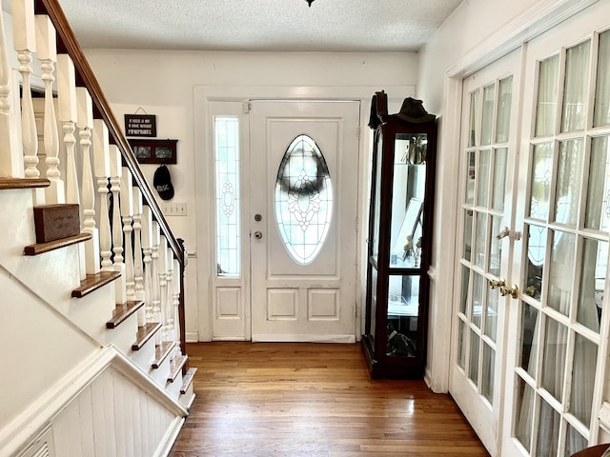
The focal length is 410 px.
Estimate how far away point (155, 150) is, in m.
3.22
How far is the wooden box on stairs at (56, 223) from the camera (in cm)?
115.5
